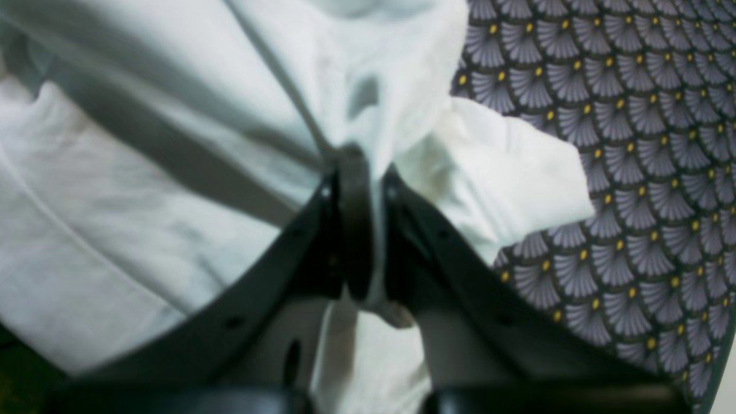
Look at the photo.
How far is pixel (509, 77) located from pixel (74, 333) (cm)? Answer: That's roughly 24.8 cm.
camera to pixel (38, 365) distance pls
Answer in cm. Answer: 13.4 cm or so.
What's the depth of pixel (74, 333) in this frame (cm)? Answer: 13.3 cm or so.
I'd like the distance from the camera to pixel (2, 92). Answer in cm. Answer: Maybe 12.8 cm.
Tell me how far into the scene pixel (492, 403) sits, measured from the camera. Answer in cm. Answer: Somewhere near 3.8 cm.
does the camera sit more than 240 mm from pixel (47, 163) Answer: no
